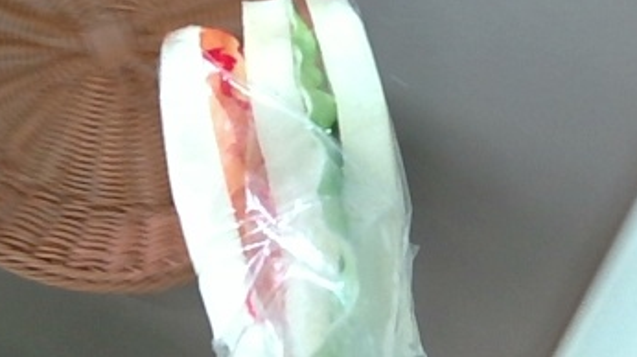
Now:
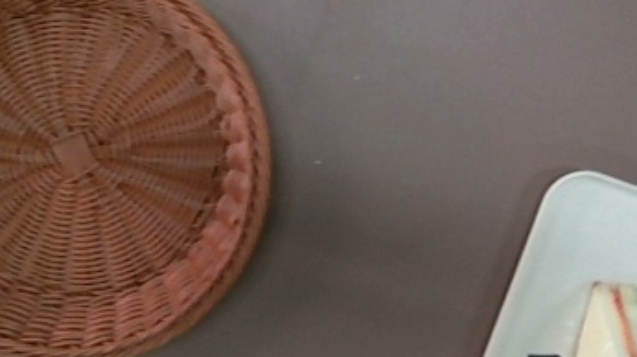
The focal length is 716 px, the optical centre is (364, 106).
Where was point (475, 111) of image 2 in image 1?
[599, 35]
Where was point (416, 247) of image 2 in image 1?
[507, 193]
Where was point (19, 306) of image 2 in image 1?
[36, 215]
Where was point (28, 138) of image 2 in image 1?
[57, 20]
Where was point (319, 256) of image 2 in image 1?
hidden
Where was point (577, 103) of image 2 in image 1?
out of view
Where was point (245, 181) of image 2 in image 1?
hidden
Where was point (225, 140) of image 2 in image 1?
hidden
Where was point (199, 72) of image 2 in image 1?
out of view
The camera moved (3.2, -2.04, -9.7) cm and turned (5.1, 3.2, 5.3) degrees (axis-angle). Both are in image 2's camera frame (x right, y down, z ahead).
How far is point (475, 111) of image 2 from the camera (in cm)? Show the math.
Match in image 1: (599, 35)
Lens distortion: small
Corrected for the turn = (599, 35) rotated by (-5.1, -3.2, -5.3) degrees = (550, 80)
Disparity in x = 550 - 475 = 75 px
Pixels from centre = 550 - 364 = 186 px
Depth = (focal length * move right - pixels from centre * move ahead) / disparity = (716 * 3.2 - 186 * (-9.7)) / 75 = (2291.2 - (-1804.2)) / 75 = 4095.4 / 75 = 54.6 cm
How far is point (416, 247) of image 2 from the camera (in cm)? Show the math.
Match in image 1: (507, 193)
Lens distortion: small
Corrected for the turn = (507, 193) rotated by (-5.1, -3.2, -5.3) degrees = (478, 245)
Disparity in x = 478 - 416 = 62 px
Pixels from centre = 478 - 364 = 114 px
Depth = (focal length * move right - pixels from centre * move ahead) / disparity = (716 * 3.2 - 114 * (-9.7)) / 62 = (2291.2 - (-1105.8)) / 62 = 3397 / 62 = 54.8 cm
